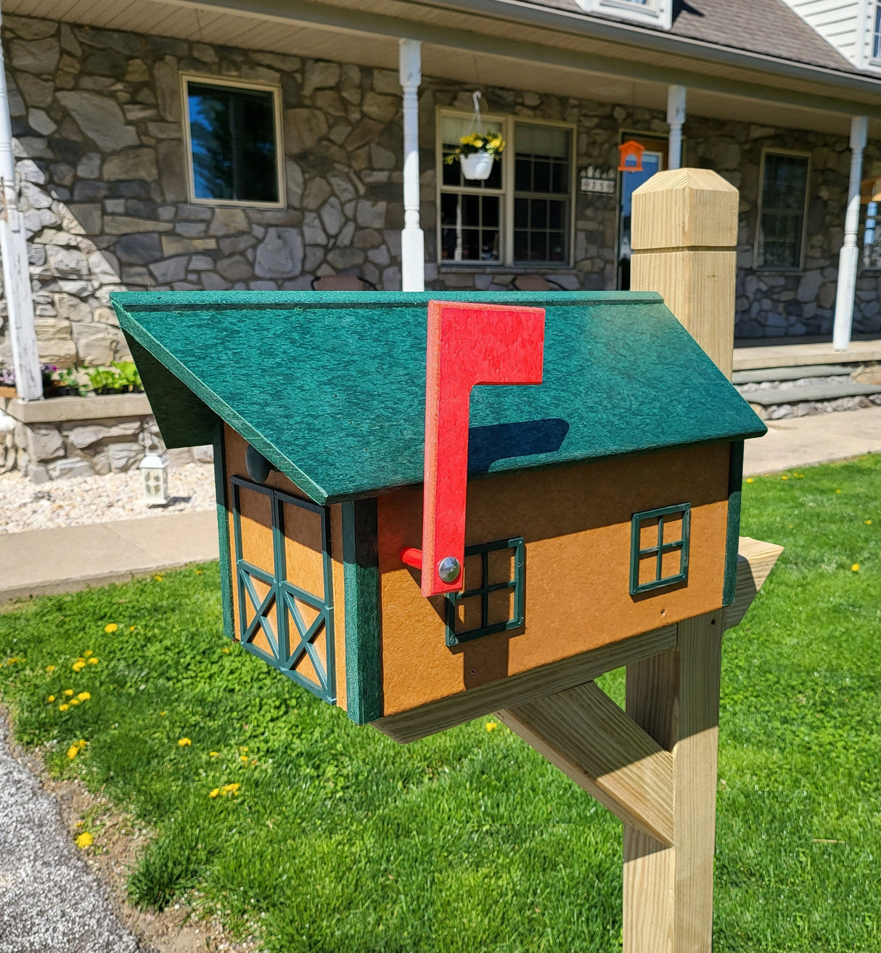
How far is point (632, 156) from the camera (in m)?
9.516
